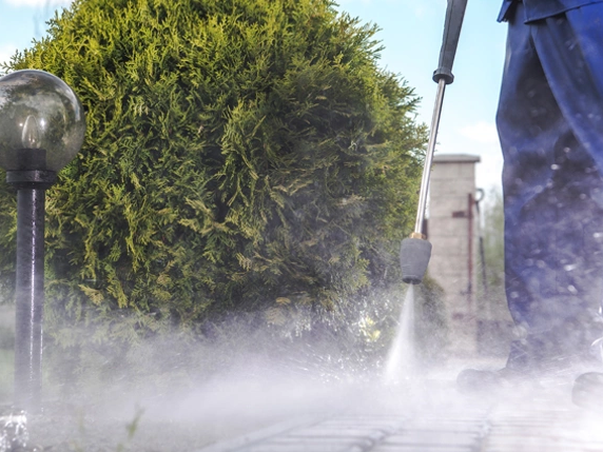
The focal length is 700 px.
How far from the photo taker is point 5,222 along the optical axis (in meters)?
3.08

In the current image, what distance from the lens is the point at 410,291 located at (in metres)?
3.12

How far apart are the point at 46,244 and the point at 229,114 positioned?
0.93 meters

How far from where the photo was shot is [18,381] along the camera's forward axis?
2.19 metres

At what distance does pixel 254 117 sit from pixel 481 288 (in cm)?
408

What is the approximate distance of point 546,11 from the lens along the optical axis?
2536 millimetres

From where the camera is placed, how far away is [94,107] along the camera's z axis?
9.58 feet

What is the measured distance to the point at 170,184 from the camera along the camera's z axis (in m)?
2.86

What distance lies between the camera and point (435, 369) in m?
4.39

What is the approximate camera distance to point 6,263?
309 centimetres

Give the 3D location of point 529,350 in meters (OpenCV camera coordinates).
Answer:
(0.88, 0.48, 2.72)

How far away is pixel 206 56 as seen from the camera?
9.59 feet

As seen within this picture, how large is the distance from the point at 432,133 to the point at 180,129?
106cm

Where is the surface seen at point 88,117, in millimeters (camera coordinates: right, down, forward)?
(-893, -454, 2912)

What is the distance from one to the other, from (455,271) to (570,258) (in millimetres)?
3653

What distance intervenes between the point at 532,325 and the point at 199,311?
1.33 meters

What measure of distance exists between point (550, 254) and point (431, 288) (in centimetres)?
202

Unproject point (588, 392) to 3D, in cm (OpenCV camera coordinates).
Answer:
(89, 51, 217)
